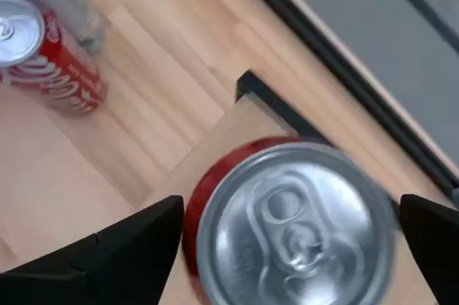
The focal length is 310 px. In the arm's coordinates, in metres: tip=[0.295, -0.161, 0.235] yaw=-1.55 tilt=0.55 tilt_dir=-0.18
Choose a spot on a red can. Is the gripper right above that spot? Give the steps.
Red can: at (291, 232)
Spot straight below the gripper: (296, 206)
Gap right in the picture: about -0.003 m
Gap up in the picture: about -0.009 m
Picture right, in the arm's axes = (cos(yaw), sin(yaw)) = (cos(-1.55), sin(-1.55)) = (0.021, -1.000)
Picture up, in the arm's axes = (-sin(yaw), cos(yaw)) = (1.000, 0.021)
Move = gap right * picture right + gap up * picture up = -0.003 * (0.021, -1.000) + (-0.009) * (1.000, 0.021) = (-0.009, 0.003) m
Goal = tip + move = (0.295, -0.161) + (-0.009, 0.003) = (0.286, -0.158) m
Length of the move = sqrt((-0.009)^2 + 0.003^2) = 0.009 m
Lined up (within 0.02 m)? 0.009 < 0.02, so yes
